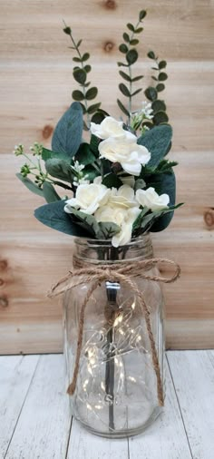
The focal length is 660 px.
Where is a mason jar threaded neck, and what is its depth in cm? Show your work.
Pixel: (112, 252)
Opposite edges: (74, 251), (151, 249)
Size in pixels = sqrt((151 - 74)**2 + (251 - 249)**2) = 77 px
True size ~ 6.6 cm
Distance from the camera = focal length * true size / size in pixels = 660 * 6.6 / 77 = 56.6 cm
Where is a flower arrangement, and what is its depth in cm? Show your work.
Pixel: (109, 159)
Opposite edges: (91, 237), (140, 12)
Size in pixels = sqrt((140 - 91)**2 + (237 - 12)**2) = 230 px
True size ~ 19.3 cm
Distance from the camera = focal length * true size / size in pixels = 660 * 19.3 / 230 = 55.4 cm
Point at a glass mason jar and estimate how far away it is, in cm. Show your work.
Pixel: (114, 343)
Opposite edges: (109, 241), (116, 437)
Size in pixels = sqrt((116 - 109)**2 + (437 - 241)**2) = 196 px
True size ~ 17.7 cm
Distance from the camera = focal length * true size / size in pixels = 660 * 17.7 / 196 = 59.6 cm
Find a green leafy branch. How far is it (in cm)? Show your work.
Pixel: (130, 63)
Opposite edges: (129, 121), (141, 10)
Size in pixels = sqrt((141 - 129)**2 + (121 - 10)**2) = 112 px
True size ~ 11.0 cm
Distance from the camera = focal length * true size / size in pixels = 660 * 11.0 / 112 = 64.8 cm
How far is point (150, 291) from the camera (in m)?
0.599
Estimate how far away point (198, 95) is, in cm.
68.2
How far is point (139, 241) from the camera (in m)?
0.566
